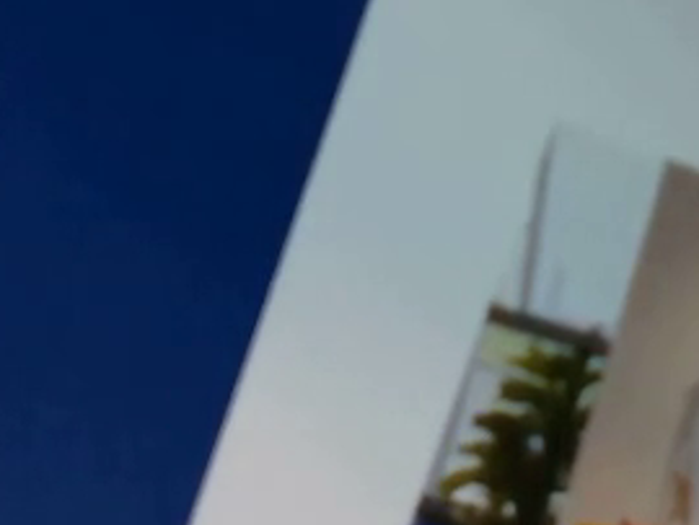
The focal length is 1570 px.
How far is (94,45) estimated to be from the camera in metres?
0.13

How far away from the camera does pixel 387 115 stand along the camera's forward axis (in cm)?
12.8

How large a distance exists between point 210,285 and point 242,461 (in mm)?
15

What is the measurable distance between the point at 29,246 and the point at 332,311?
0.03 metres

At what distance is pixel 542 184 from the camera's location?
0.13 m

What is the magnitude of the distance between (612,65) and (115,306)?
4.6 centimetres

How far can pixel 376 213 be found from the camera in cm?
13.0

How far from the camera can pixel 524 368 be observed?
128 mm

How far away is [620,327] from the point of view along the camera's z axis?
0.13 metres

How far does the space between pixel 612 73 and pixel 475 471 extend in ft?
0.11

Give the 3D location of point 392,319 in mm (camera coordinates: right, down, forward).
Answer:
(4, 5, 130)

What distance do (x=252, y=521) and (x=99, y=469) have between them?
1.4cm

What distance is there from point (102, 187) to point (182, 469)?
0.03m

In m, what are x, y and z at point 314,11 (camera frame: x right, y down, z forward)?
(-0.003, -0.020, 0.128)

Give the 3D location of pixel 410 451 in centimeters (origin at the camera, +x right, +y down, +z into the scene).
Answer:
(0.5, 1.6, 13.1)

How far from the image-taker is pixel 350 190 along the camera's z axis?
13.0 centimetres

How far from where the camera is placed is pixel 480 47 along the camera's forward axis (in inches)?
4.96

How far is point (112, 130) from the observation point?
5.23 inches
